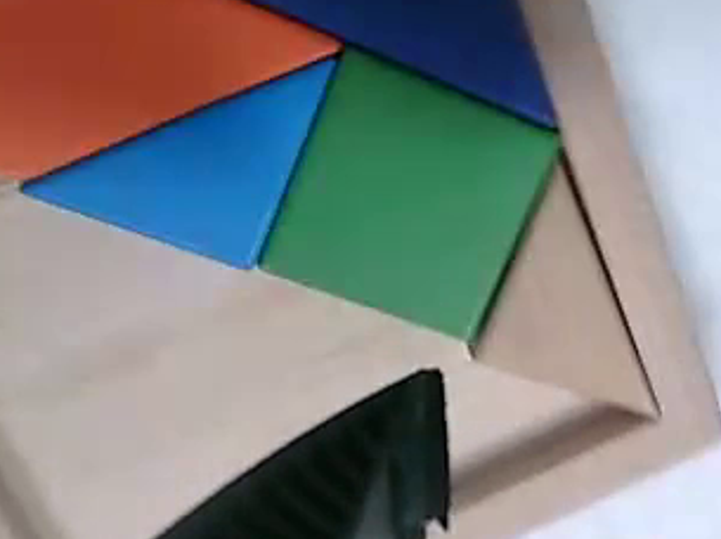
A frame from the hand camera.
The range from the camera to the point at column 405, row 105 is 15.2 centimeters.
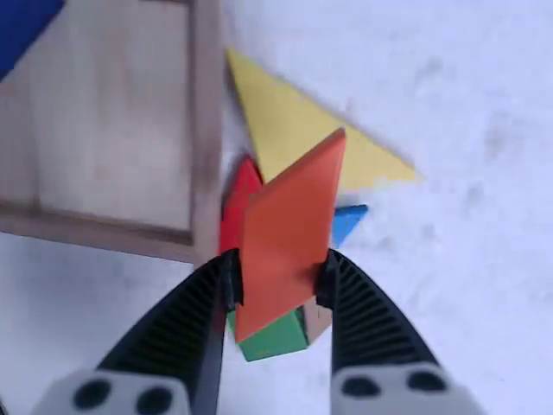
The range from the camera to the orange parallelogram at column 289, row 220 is 11.8 centimeters.
